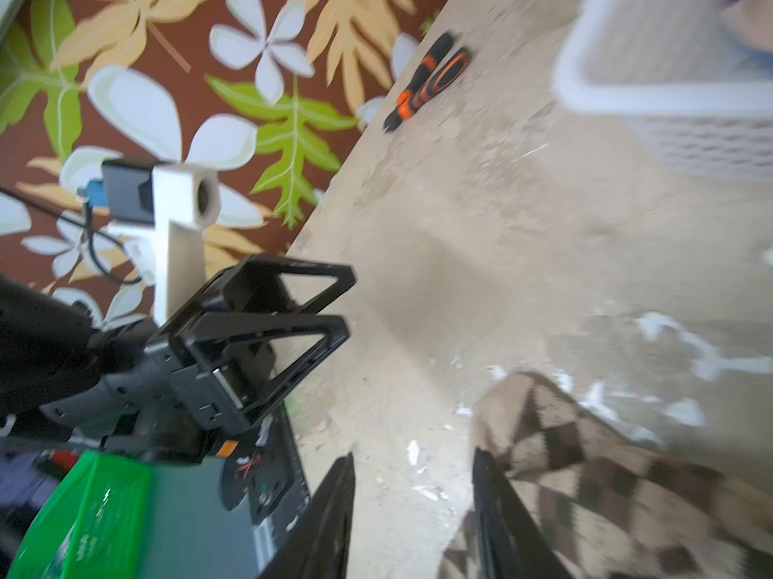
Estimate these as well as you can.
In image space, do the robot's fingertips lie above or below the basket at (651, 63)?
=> The robot's fingertips appear below the basket at (651, 63) in the picture.
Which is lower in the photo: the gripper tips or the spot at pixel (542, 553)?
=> The spot at pixel (542, 553) is lower in the photo.
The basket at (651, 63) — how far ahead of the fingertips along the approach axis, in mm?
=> I'd say 181 millimetres.
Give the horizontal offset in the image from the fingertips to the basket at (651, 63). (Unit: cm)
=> It comes to 15.1 centimetres right.
